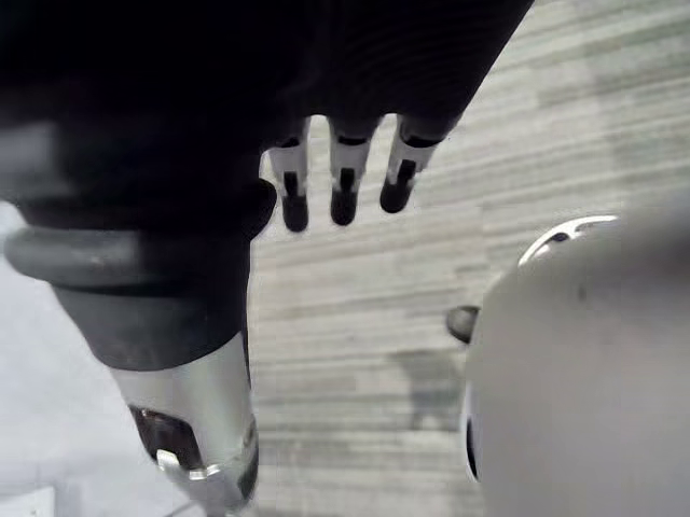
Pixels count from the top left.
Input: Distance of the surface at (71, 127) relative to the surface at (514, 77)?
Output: approximately 78.8 cm
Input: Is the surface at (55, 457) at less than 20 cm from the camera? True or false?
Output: false
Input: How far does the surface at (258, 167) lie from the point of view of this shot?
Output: approximately 5.7 cm
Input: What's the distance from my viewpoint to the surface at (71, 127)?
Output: approximately 3.6 cm
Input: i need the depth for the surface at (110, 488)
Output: approximately 44.2 cm
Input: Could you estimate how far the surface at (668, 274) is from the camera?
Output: approximately 11.4 cm
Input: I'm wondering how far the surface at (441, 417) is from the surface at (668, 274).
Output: approximately 50.6 cm
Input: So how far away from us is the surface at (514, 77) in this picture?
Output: approximately 62.9 cm
